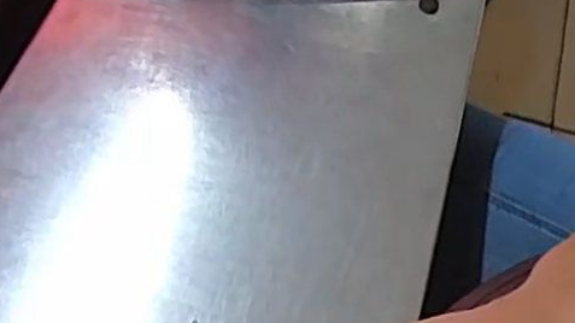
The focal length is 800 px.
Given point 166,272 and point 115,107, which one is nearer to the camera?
point 166,272

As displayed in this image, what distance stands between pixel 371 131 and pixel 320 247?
6.5cm

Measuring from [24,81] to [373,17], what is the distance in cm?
16.4

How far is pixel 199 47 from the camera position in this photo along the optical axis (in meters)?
0.380

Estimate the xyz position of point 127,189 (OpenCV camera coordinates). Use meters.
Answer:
(-0.064, 0.011, 0.334)

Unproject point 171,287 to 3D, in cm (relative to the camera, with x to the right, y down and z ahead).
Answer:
(-4.4, 4.8, 31.5)

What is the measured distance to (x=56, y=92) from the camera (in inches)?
14.37

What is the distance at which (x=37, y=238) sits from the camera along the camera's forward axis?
32.3 centimetres

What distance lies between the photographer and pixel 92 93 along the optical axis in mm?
362

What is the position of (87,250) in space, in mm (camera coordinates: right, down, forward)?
(-76, 34, 320)

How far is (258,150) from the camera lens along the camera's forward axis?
35.1cm

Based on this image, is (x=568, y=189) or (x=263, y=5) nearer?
(x=263, y=5)

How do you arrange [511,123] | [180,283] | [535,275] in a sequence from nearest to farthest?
[535,275], [180,283], [511,123]

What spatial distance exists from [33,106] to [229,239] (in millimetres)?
106

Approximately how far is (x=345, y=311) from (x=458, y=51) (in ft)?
0.487

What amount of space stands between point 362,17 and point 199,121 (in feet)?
0.329

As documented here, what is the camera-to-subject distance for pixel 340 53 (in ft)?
1.251

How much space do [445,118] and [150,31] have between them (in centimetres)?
14.3

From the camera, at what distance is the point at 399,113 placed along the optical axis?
1.213ft

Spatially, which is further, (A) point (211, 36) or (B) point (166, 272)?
(A) point (211, 36)

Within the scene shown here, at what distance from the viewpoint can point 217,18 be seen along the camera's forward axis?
0.389 m

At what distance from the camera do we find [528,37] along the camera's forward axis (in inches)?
55.78

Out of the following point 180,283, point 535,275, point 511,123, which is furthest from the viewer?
point 511,123
